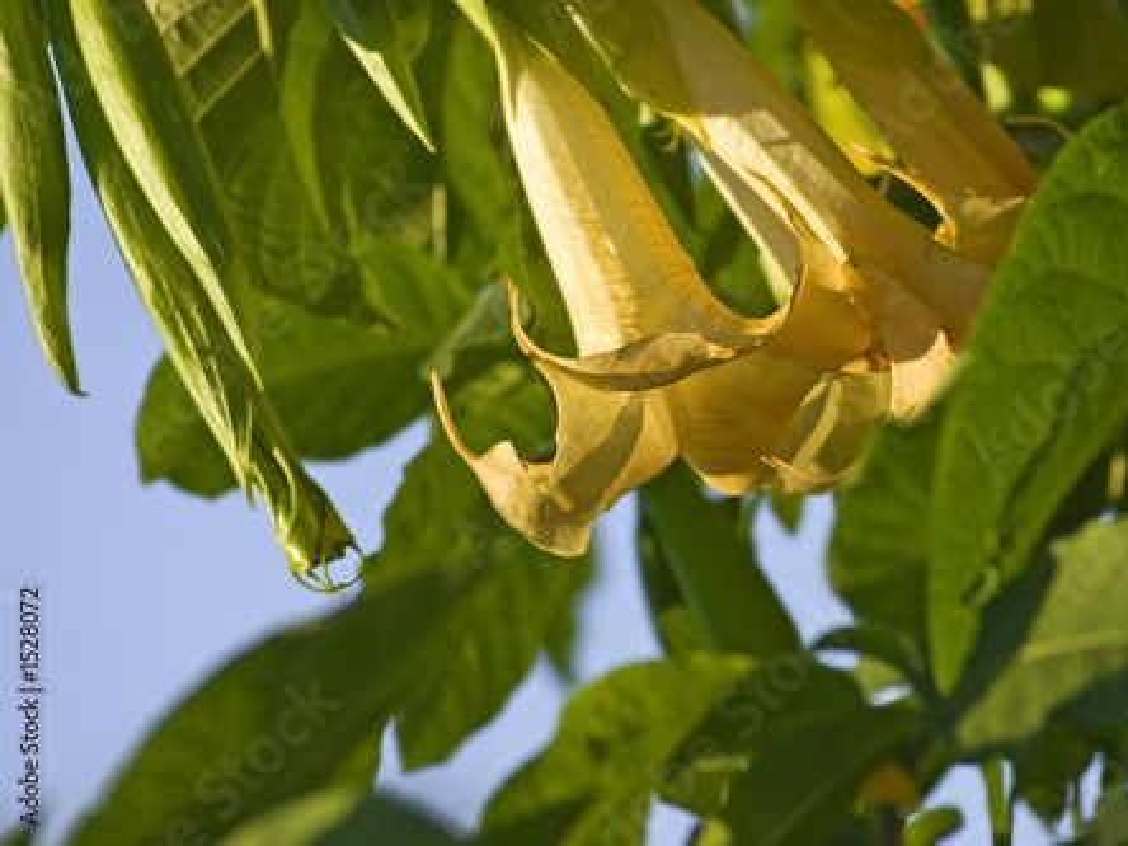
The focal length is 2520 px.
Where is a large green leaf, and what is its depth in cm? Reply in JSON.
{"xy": [1108, 636], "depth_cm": 81.0}
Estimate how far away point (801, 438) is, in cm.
107.9
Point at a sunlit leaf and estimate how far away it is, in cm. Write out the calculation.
Position in the image: (285, 715)
Edge pixels: (72, 842), (483, 577)
Span in pixels = √((483 − 72)² + (842 − 577)²) = 489 px
Physical span ≈ 16.9 cm
Distance from the camera = focal length × physical span ÷ span in pixels = 2520 × 16.9 ÷ 489 = 87.1 cm
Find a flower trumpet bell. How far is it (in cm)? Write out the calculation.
Position in the image: (664, 339)
Edge pixels: (496, 19), (776, 486)
Span in pixels = √((776 − 496)² + (486 − 19)²) = 545 px
Physical span ≈ 21.9 cm
Distance from the camera = focal length × physical span ÷ span in pixels = 2520 × 21.9 ÷ 545 = 101.3 cm
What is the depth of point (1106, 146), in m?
0.96
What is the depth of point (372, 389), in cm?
140.2
